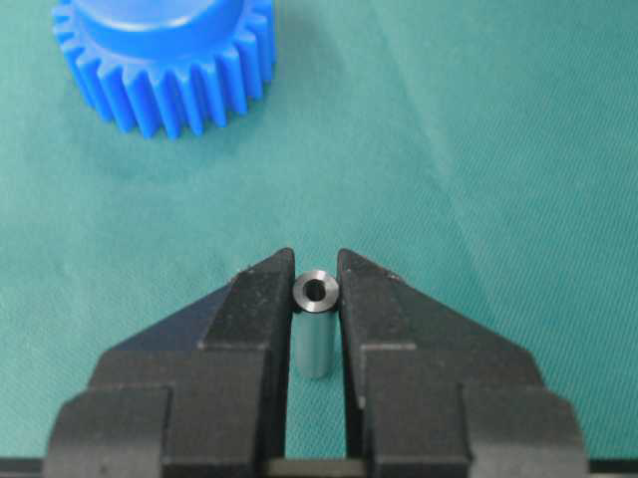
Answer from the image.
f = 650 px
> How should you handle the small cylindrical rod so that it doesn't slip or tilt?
Close your fingers evenly around it and keep it upright as you move it.
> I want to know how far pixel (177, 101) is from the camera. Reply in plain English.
Maybe 9.1 in.
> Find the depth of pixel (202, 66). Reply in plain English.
About 8.6 in from the camera.
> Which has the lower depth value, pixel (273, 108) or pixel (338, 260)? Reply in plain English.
The nearer one is pixel (338, 260).
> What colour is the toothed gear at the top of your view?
Bright blue
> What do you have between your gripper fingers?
A small metallic cylindrical rod
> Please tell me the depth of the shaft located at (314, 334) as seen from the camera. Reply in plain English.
6.1 in.
